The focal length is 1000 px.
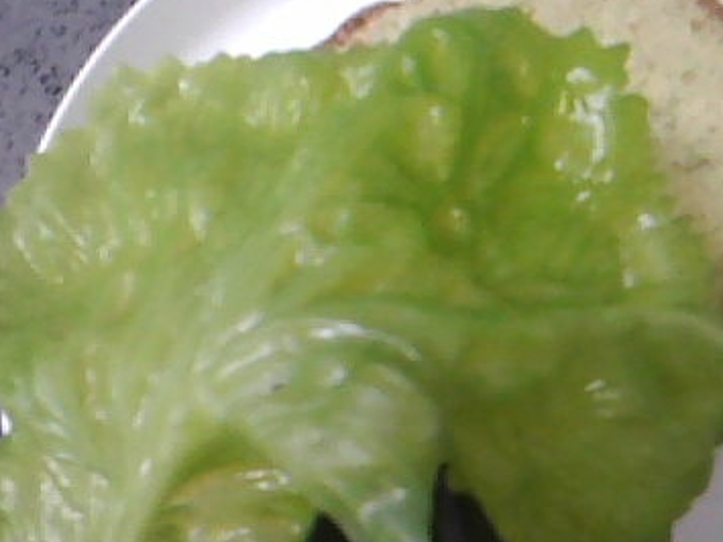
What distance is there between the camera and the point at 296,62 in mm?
141

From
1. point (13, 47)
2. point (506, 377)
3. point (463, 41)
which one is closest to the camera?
point (506, 377)

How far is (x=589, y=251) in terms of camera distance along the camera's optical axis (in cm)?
14.2

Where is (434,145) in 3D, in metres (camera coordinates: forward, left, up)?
(0.136, -0.010, 0.017)

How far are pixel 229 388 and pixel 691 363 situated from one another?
6.2 centimetres

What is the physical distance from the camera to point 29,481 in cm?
12.5

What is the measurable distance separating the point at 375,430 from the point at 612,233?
56 mm

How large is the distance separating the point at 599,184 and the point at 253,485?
0.223 feet

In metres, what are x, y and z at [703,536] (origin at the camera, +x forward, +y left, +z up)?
(0.194, -0.067, -0.052)

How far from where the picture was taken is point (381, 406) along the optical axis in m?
0.11

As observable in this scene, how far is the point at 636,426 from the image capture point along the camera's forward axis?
12.8 centimetres

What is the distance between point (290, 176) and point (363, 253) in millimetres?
16

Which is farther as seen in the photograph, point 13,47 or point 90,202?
point 13,47

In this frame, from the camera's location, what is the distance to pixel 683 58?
195 millimetres

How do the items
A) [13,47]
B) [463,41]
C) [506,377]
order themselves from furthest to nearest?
[13,47] → [463,41] → [506,377]

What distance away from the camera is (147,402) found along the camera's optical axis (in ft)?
0.39

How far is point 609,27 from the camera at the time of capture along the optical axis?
0.654ft

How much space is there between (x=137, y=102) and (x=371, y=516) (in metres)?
0.08

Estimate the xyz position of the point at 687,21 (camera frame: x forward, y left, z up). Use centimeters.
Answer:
(19.6, -6.3, 4.8)

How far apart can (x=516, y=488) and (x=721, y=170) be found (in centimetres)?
9.7

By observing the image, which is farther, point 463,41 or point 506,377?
point 463,41

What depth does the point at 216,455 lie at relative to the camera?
0.11 meters
